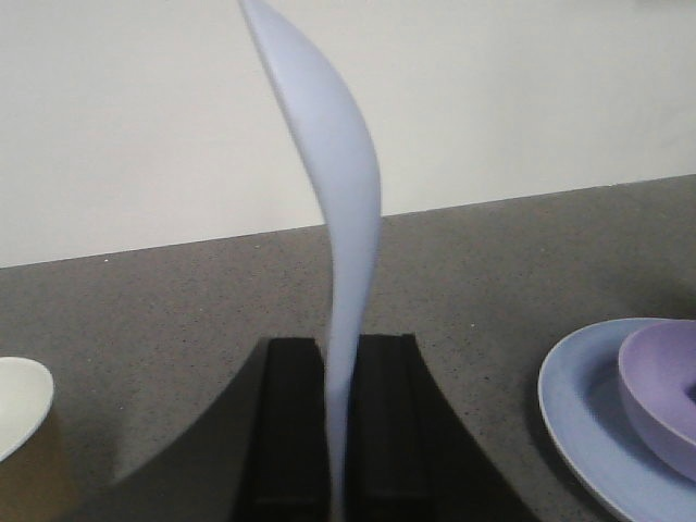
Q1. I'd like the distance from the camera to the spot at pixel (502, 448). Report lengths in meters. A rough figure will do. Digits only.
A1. 0.39

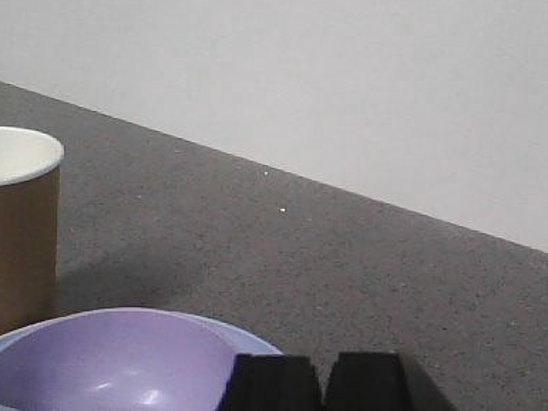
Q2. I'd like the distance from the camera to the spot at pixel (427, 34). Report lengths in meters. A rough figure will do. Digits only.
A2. 0.64

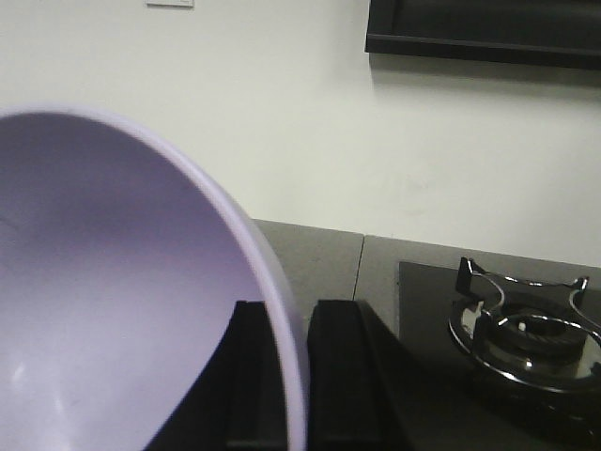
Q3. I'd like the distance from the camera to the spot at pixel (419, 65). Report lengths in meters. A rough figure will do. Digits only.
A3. 0.74

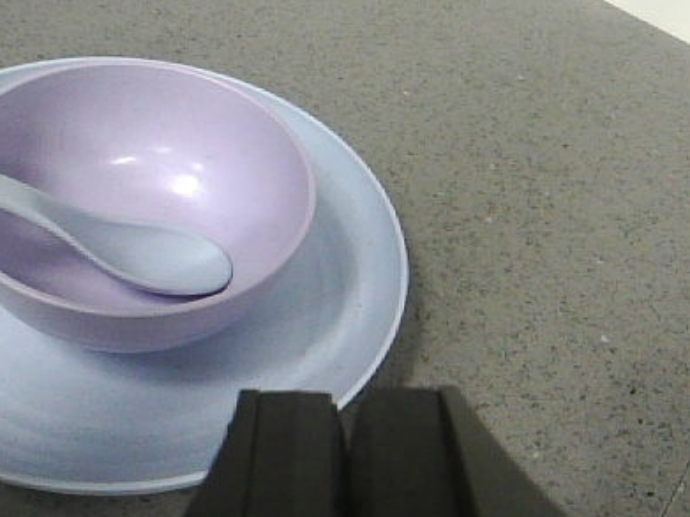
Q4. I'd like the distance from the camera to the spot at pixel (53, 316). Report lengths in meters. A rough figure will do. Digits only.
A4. 0.28

